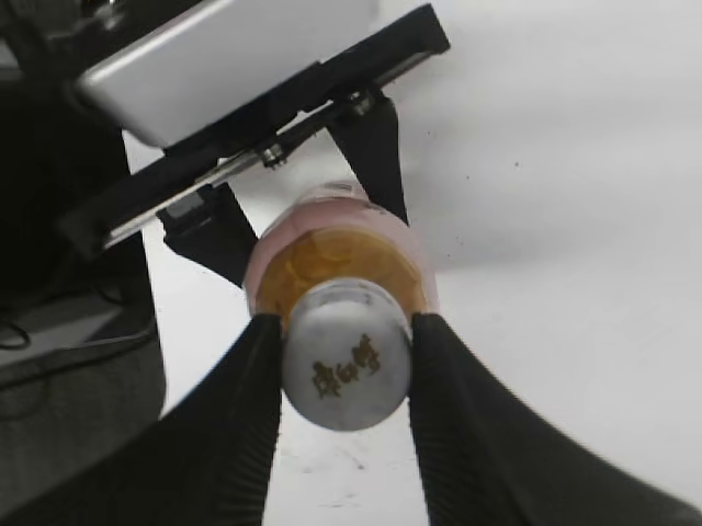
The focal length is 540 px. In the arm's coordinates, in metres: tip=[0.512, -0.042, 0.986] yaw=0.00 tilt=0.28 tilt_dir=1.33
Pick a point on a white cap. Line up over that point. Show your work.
White cap: pixel (344, 367)
Going straight down, the gripper lands at: (348, 355)
Error right in the picture ≈ -0.002 m
Error up in the picture ≈ 0.001 m
Picture right, in the arm's axes = (cos(yaw), sin(yaw)) = (cos(0.00), sin(0.00)) = (1.000, 0.000)
Picture up, in the arm's axes = (-sin(yaw), cos(yaw)) = (0.000, 1.000)
Move = error right × picture right + error up × picture up = -0.002 × (1.000, 0.000) + 0.001 × (0.000, 1.000) = (-0.002, 0.001) m
Goal = tip + move = (0.512, -0.042) + (-0.002, 0.001) = (0.510, -0.041) m
Length of the move = √((-0.002)² + 0.001²) = 0.002 m
Lined up already (within 0.02 m)? 0.002 < 0.02, so yes
